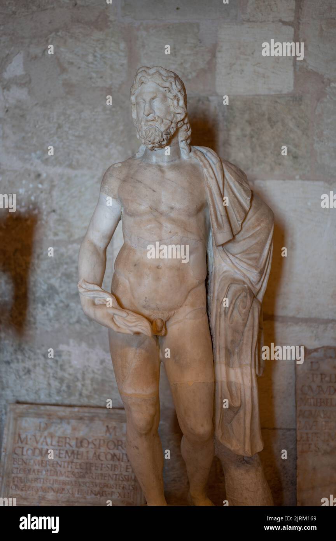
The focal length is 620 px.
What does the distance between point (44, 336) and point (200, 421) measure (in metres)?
1.32

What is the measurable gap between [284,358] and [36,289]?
1.46m

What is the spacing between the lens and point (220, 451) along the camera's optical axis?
2844 millimetres

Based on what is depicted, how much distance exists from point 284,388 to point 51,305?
4.60 ft

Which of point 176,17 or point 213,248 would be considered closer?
point 213,248

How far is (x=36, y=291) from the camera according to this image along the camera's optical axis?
362 cm

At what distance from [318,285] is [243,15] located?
61.2 inches

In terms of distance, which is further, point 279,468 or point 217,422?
point 279,468

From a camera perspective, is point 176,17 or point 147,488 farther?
point 176,17

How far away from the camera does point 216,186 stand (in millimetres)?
2670

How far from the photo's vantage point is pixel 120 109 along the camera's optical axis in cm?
354

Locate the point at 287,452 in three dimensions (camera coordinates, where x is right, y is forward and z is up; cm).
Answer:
(66, 343, -100)

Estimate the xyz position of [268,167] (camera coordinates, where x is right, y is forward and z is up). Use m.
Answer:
(0.56, 3.47, 0.57)

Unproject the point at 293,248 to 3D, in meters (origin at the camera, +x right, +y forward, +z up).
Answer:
(0.70, 3.47, 0.12)

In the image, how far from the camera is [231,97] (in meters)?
3.48

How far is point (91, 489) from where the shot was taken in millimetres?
3352

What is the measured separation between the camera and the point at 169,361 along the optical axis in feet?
8.74

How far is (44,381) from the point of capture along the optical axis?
3.61m

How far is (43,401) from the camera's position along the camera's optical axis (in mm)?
3596

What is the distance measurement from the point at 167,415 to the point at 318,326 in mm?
971

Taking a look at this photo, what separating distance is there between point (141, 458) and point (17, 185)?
1.75 m
